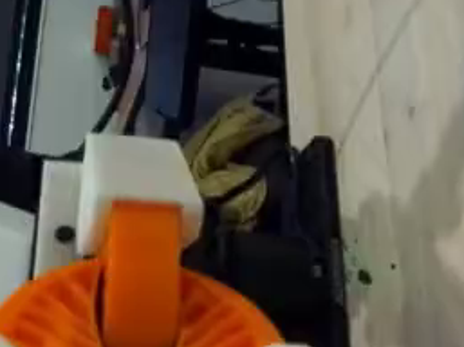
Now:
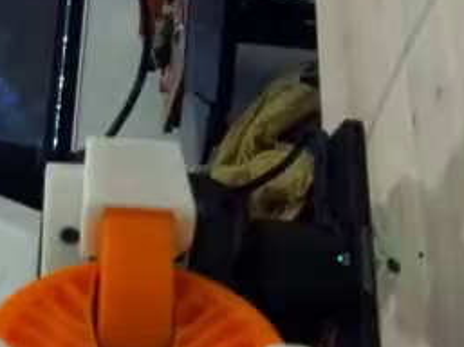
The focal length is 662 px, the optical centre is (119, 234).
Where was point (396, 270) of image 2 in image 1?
[367, 281]
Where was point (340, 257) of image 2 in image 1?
[314, 268]
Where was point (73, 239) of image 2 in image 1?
[68, 238]
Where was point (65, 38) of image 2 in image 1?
[20, 55]
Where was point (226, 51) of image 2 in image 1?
[189, 70]
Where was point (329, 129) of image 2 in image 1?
[299, 145]
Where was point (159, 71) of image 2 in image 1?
[114, 89]
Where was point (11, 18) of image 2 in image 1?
out of view
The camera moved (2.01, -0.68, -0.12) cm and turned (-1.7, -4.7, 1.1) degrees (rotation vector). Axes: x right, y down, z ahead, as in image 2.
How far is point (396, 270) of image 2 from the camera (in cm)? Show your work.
Match in image 1: (367, 281)
Lens distortion: small
With the camera's turn undone = (367, 281) rotated by (1.7, 4.7, -1.1) degrees = (431, 257)
Shift in x = 431 - 396 = 35 px
Pixels from centre = 431 - 119 = 312 px
Depth = (focal length × move right - pixels from centre × move ahead) / shift = (662 × 2.01 - 312 × (-0.12)) / 35 = (1330.62 - (-37.44)) / 35 = 1368.06 / 35 = 39.1 cm
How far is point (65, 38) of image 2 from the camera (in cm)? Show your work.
Match in image 1: (20, 55)
Lens distortion: small
With the camera's turn undone = (20, 55) rotated by (1.7, 4.7, -1.1) degrees = (71, 37)
Shift in x = 71 - 65 = 6 px, too small to triangulate
Depth by eye ≈ 237.1 cm
